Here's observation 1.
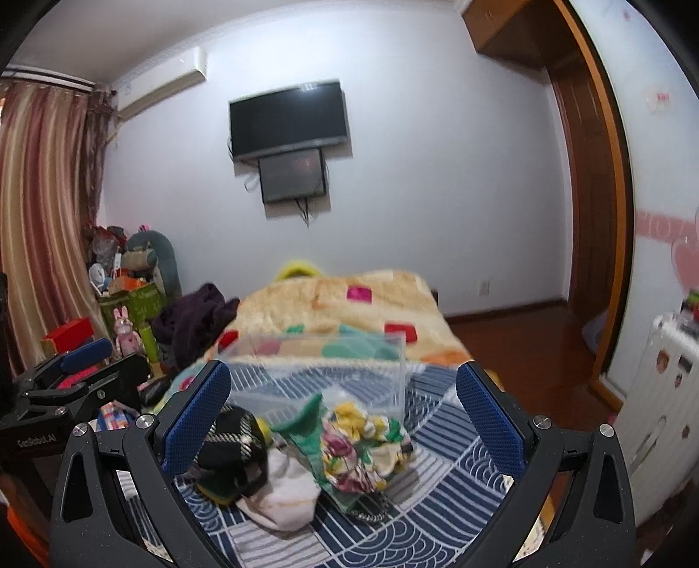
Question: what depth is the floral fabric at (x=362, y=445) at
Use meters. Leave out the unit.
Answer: 0.20

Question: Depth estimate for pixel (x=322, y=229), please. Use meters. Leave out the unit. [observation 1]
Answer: 1.63

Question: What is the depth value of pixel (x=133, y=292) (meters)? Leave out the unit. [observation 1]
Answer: 1.30

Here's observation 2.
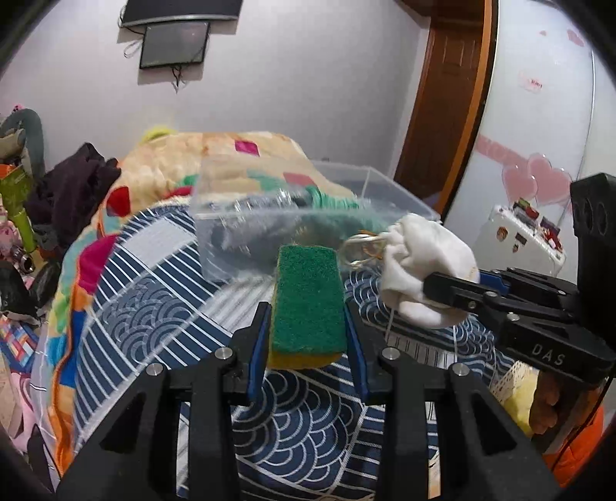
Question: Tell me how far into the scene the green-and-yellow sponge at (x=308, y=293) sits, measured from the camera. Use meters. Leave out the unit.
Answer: 0.11

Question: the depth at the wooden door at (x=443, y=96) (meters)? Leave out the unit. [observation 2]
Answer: 1.51

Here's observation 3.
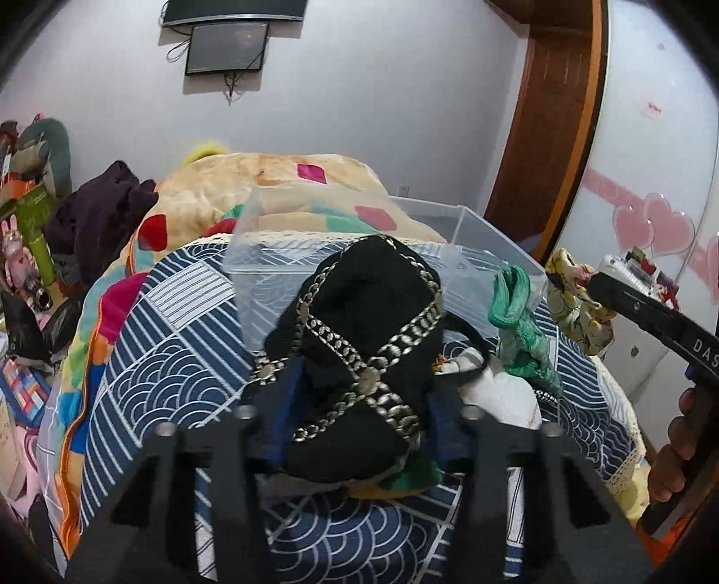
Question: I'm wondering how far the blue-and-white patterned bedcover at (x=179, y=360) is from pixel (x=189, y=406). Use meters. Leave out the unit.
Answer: 0.04

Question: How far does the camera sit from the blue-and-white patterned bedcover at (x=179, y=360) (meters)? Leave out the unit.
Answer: 0.16

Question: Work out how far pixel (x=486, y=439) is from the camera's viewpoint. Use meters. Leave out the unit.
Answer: 0.06

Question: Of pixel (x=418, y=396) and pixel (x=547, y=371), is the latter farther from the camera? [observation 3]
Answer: Yes.

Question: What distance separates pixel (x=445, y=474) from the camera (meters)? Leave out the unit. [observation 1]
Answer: 0.21

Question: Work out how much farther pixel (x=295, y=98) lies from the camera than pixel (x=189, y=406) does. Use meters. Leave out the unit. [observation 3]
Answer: 1.04

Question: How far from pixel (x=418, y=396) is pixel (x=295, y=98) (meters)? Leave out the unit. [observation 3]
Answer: 1.56

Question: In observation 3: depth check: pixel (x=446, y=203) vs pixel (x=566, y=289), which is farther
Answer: pixel (x=446, y=203)

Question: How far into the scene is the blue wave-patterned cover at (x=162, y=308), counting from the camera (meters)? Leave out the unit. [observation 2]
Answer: 0.16

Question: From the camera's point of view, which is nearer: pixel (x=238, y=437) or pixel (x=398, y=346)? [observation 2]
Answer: pixel (x=238, y=437)

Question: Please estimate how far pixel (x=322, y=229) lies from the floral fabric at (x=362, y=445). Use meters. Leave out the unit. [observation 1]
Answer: 1.53

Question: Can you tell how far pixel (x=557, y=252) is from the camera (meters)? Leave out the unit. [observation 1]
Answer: 1.63

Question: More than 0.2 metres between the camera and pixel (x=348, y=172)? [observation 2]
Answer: Yes.

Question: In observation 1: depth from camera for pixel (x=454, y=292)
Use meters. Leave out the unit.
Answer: 1.74

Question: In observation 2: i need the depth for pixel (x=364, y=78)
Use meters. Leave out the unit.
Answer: 1.53

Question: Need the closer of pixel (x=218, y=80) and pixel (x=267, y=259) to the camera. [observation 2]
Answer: pixel (x=267, y=259)

